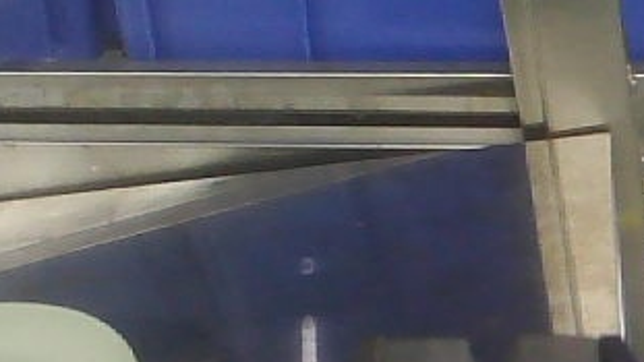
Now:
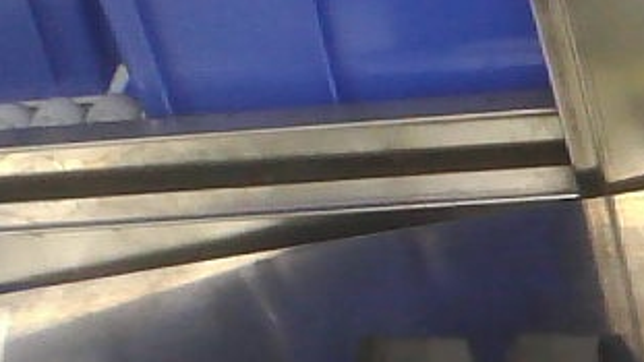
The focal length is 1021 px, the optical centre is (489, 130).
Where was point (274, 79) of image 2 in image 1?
[253, 33]
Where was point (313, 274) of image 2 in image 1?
[268, 191]
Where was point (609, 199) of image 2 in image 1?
[551, 142]
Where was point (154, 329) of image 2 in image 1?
[109, 225]
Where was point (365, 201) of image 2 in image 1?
[325, 141]
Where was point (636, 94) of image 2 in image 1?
[582, 39]
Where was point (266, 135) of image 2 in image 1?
[239, 75]
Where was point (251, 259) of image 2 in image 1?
[209, 182]
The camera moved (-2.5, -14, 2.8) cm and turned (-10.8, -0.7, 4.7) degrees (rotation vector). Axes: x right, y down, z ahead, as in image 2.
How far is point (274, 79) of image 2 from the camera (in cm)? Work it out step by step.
In image 1: (253, 33)
Lens distortion: small
Corrected for the turn = (253, 33) rotated by (10.8, 0.7, -4.7) degrees = (243, -146)
Disparity in y = -146 - 79 = -225 px
Pixels from centre = -146 - 130 = -276 px
Depth = (focal length * move down - pixels from centre * move ahead) / disparity = (1021 * (-14) - (-276) * 2.8) / (-225) = (-14294 - (-772.8)) / (-225) = -13521.2 / (-225) = 60.1 cm
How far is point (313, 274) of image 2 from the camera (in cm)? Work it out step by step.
In image 1: (268, 191)
Lens distortion: small
Corrected for the turn = (268, 191) rotated by (10.8, 0.7, -4.7) degrees = (278, 16)
Disparity in y = 16 - 274 = -258 px
Pixels from centre = 16 - 130 = -114 px
Depth = (focal length * move down - pixels from centre * move ahead) / disparity = (1021 * (-14) - (-114) * 2.8) / (-258) = (-14294 - (-319.2)) / (-258) = -13974.8 / (-258) = 54.2 cm
